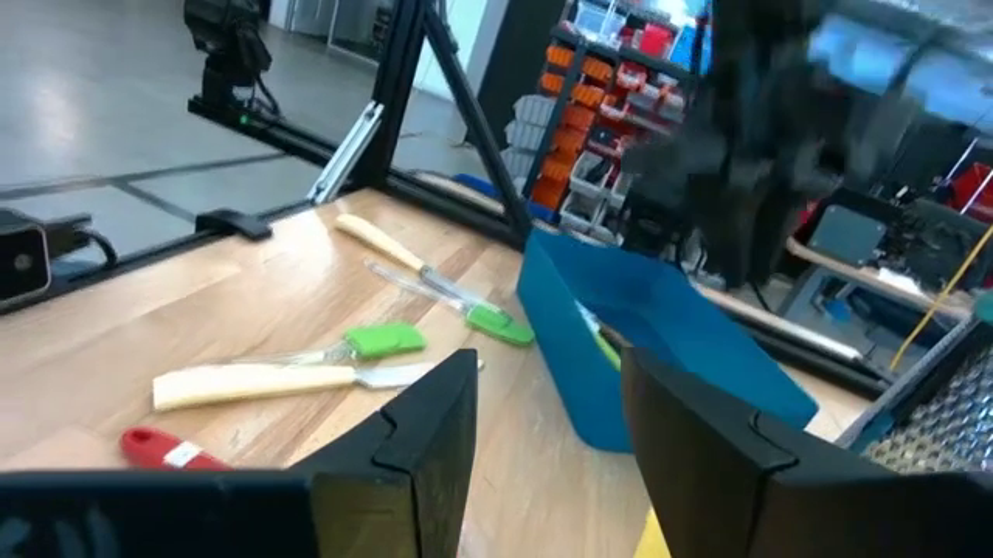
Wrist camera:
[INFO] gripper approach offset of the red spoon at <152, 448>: 3.9 in
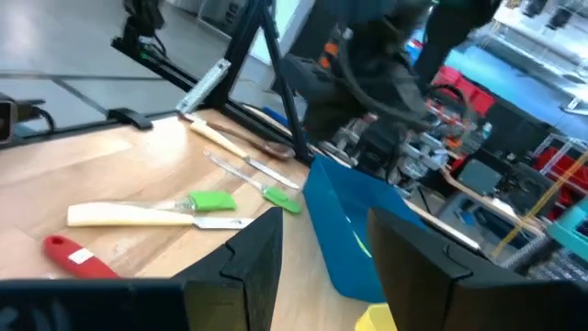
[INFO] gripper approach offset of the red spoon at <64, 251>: 3.7 in
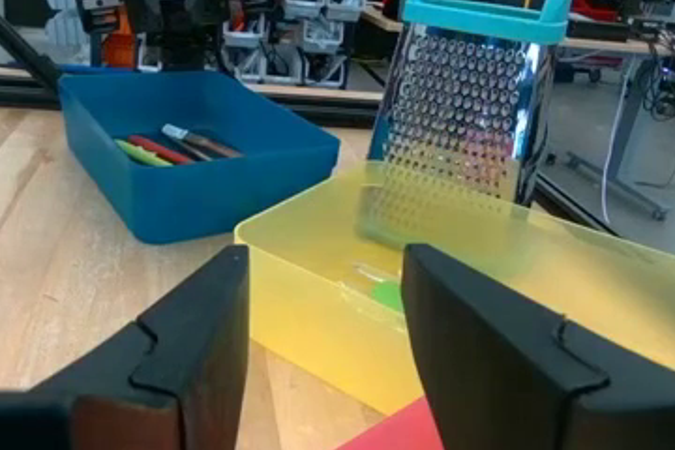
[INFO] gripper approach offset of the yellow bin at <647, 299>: 9.0 in
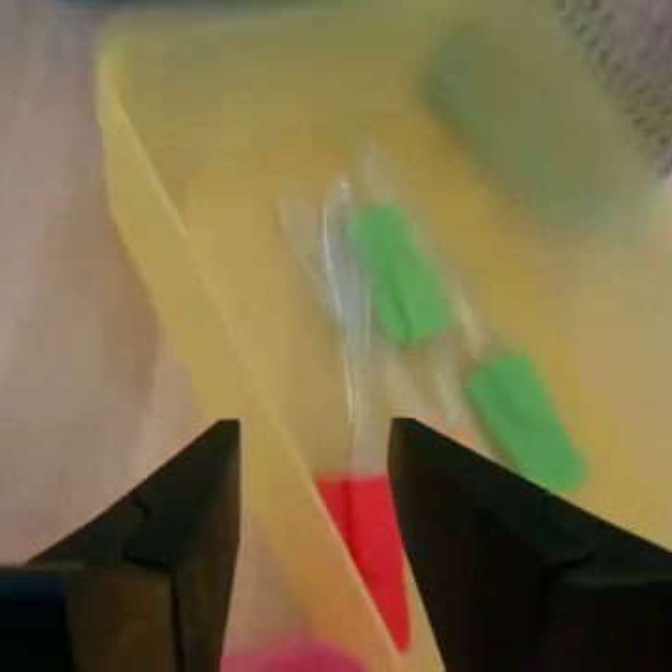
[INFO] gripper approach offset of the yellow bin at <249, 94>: 5.6 in
